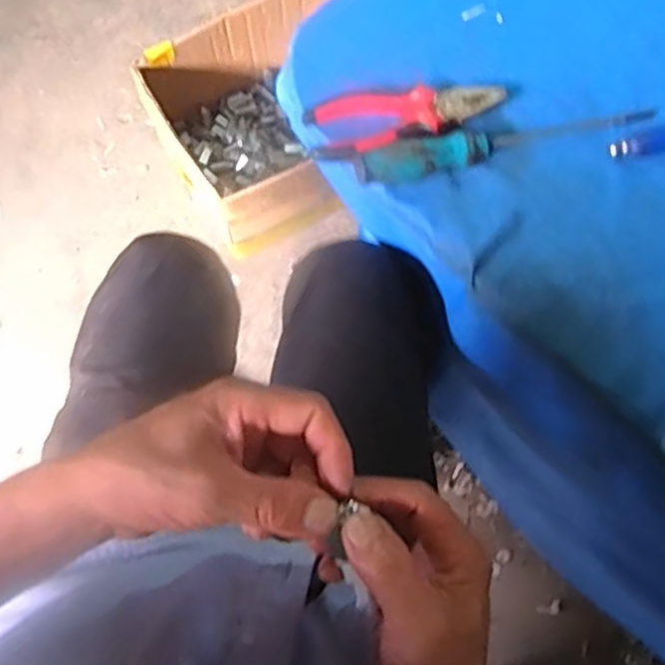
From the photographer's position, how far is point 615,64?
574 millimetres

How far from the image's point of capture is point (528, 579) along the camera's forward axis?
3.403 ft

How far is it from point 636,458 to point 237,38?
0.948 metres

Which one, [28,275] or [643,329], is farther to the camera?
[28,275]

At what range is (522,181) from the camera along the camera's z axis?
539 millimetres

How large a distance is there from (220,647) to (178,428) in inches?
5.53

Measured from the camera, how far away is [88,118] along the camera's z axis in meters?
1.290

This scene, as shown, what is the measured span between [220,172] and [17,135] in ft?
1.221

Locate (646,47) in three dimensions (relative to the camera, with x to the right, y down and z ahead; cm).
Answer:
(26.6, -24.1, 58.1)

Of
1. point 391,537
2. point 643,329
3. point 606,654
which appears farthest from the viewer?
point 606,654

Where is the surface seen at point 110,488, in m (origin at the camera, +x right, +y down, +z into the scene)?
(-0.103, 0.073, 0.338)

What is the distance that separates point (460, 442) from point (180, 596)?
39.7 centimetres

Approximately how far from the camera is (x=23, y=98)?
130.7 cm

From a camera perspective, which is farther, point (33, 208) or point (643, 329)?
point (33, 208)

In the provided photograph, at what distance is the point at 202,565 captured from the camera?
0.457 m

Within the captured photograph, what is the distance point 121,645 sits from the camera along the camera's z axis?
1.309 ft

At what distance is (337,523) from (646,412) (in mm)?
254

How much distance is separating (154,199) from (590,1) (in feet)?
2.745

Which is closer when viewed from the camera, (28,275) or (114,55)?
(28,275)

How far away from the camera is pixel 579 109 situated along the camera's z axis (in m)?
0.559

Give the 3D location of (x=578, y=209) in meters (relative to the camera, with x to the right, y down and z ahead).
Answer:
(0.189, -0.094, 0.533)

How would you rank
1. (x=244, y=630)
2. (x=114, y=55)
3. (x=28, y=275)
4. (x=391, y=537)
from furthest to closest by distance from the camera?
(x=114, y=55) → (x=28, y=275) → (x=244, y=630) → (x=391, y=537)

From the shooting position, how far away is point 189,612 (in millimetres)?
425
